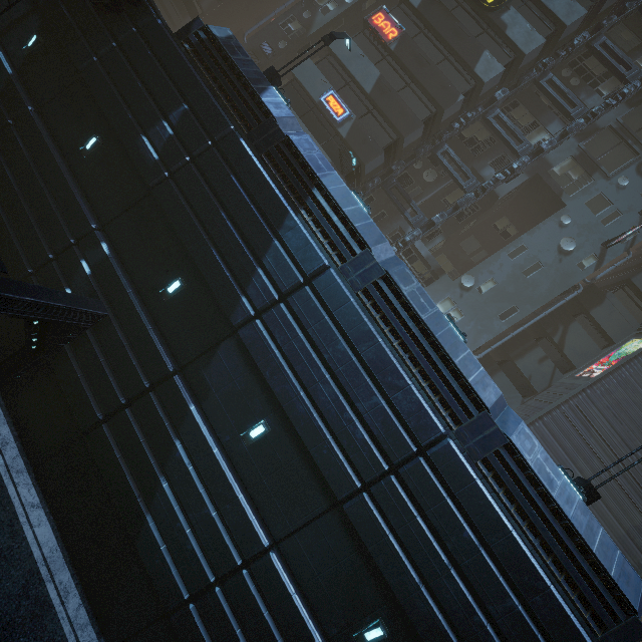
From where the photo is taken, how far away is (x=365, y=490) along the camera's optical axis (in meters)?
9.20

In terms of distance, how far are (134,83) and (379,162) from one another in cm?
1427

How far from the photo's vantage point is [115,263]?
1109 centimetres

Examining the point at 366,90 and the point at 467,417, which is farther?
the point at 366,90

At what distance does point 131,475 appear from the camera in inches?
396

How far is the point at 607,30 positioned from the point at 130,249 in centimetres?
3206

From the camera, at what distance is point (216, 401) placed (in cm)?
1012

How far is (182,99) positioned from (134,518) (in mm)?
14092

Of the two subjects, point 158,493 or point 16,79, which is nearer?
point 158,493

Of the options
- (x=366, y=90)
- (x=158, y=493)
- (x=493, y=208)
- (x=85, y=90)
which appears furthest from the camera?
(x=493, y=208)

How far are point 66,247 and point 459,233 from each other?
81.0 feet

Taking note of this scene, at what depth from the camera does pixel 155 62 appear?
11867mm

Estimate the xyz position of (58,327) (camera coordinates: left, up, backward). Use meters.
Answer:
(8.03, -0.20, -9.82)

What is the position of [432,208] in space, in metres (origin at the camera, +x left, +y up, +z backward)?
(-8.41, 8.48, -24.12)

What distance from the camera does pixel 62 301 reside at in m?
9.18

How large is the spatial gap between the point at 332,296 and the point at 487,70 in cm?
2086

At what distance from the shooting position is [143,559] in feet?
31.4

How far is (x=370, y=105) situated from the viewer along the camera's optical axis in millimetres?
21344

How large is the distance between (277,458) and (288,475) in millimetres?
584

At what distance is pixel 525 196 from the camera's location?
953 inches

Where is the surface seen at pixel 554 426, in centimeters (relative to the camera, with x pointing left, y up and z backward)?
(-1344, -610, -1850)

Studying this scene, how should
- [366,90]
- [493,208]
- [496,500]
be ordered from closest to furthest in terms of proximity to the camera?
[496,500] < [366,90] < [493,208]
